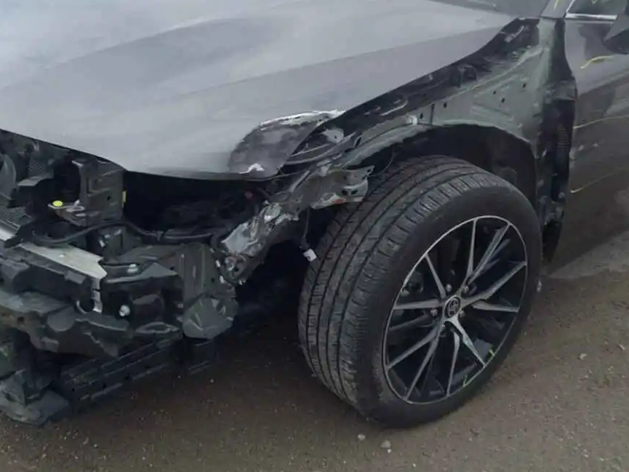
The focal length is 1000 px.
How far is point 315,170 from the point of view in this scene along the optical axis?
8.35ft

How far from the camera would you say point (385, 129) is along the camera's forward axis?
2699 millimetres

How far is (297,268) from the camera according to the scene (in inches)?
114

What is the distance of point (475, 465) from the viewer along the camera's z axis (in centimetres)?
294

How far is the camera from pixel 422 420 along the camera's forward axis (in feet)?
9.94

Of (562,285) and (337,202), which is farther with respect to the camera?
(562,285)

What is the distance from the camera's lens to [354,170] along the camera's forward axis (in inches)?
104

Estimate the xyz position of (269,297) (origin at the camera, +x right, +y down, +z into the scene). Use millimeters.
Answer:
(-127, 169, 2837)

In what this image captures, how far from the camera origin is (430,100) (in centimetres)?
278

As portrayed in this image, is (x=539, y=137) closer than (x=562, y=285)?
Yes

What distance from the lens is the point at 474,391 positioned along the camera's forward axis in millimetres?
3163

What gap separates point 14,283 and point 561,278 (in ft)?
7.73

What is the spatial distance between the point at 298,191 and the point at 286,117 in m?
0.19

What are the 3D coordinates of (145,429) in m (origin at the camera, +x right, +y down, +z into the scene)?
(-0.49, 0.56, 2.95)

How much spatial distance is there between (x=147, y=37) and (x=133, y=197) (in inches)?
19.2

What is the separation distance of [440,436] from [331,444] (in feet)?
1.11

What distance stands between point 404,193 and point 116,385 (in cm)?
91

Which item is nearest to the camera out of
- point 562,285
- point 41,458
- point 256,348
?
point 41,458

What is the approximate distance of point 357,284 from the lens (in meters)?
2.66

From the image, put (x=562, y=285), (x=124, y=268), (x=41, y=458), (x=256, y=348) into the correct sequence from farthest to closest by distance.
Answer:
1. (x=562, y=285)
2. (x=256, y=348)
3. (x=41, y=458)
4. (x=124, y=268)

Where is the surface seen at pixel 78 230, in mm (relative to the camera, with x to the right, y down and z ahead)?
(-578, -15, 2443)

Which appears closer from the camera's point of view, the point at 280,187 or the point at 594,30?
the point at 280,187

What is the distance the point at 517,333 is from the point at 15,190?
1651mm
